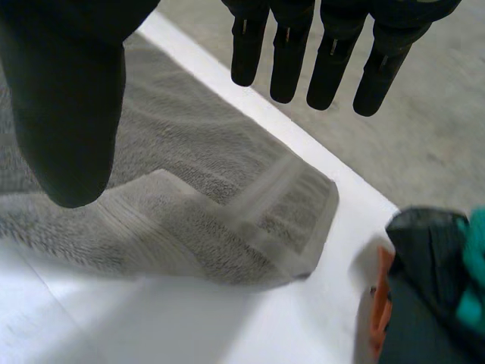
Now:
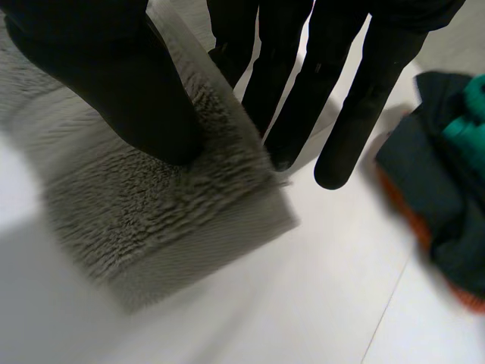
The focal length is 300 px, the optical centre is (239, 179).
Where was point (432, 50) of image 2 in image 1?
[380, 168]
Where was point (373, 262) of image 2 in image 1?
out of view
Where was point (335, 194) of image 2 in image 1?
out of view
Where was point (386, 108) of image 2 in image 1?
[361, 249]
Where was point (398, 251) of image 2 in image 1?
out of view
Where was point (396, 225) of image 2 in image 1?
out of view
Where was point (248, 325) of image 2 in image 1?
out of view
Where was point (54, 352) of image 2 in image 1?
out of view
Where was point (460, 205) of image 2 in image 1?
out of view
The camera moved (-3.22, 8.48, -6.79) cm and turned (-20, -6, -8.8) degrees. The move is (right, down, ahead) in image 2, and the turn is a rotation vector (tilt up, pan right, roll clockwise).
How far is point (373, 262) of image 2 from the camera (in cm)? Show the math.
In image 1: out of view, so can't triangulate
Depth ~ 26.7 cm
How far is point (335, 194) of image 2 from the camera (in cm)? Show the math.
In image 1: out of view, so can't triangulate
Depth ~ 28.0 cm
